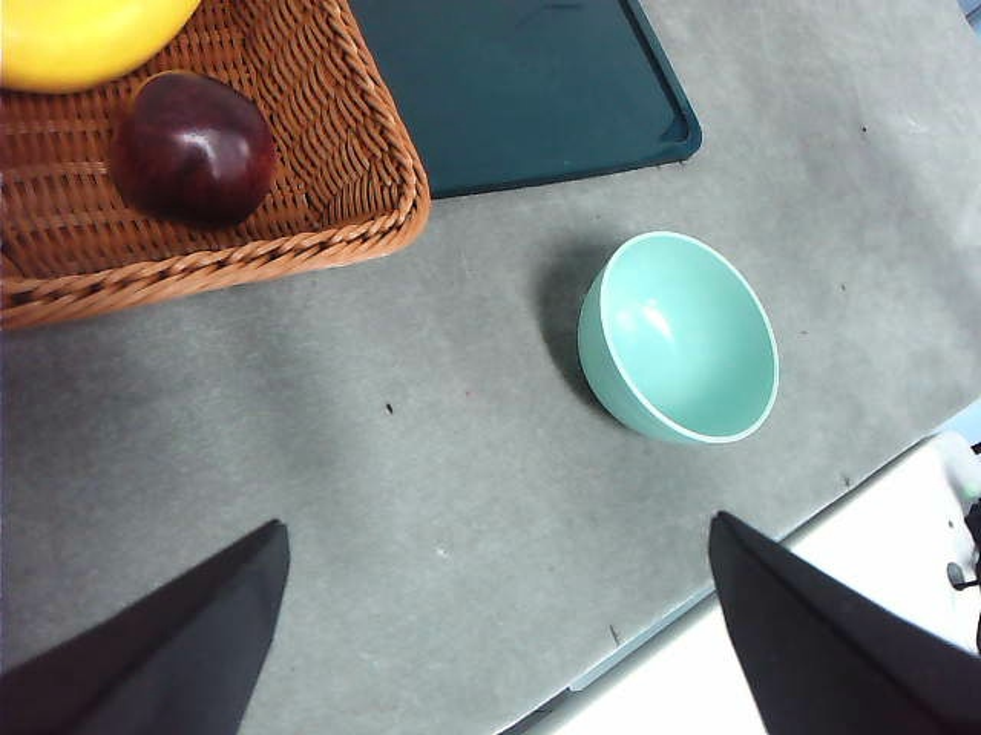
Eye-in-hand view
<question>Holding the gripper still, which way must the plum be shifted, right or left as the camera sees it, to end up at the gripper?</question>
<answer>right</answer>
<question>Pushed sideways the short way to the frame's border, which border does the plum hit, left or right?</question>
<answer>left</answer>
